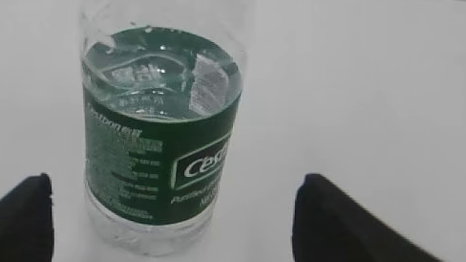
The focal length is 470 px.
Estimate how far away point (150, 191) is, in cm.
17.2
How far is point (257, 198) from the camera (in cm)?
23.5
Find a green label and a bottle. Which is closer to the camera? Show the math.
Green label: pixel (153, 170), depth ≈ 16.5 cm
Bottle: pixel (168, 3), depth ≈ 38.4 cm
Comparison: 16.5 < 38.4
Closer to the camera: green label
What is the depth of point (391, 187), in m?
0.248
